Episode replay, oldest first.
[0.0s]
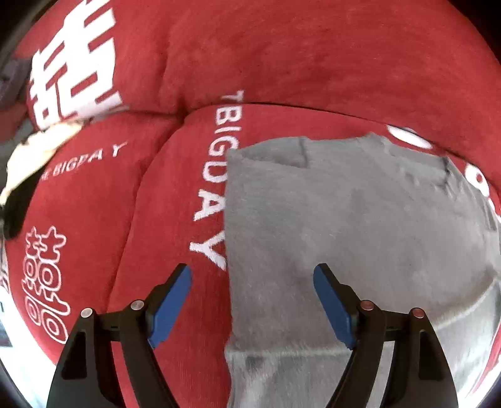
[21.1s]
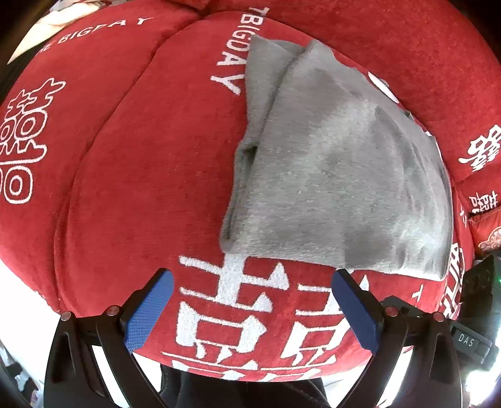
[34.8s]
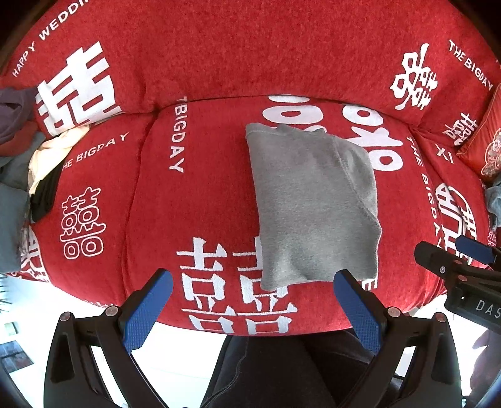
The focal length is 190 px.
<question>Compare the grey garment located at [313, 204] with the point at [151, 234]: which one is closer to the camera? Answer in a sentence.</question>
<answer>The grey garment located at [313, 204] is closest.</answer>
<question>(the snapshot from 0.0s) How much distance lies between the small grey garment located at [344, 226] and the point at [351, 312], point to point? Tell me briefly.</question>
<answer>8.9 centimetres</answer>
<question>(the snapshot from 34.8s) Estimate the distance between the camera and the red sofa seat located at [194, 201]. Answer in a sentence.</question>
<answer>It's 35.0 centimetres away.</answer>
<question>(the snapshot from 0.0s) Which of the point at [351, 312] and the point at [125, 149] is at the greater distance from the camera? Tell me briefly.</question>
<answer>Farther: the point at [125, 149]</answer>
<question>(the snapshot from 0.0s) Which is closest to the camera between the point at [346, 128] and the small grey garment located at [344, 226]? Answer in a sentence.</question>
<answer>The small grey garment located at [344, 226] is the nearer one.</answer>
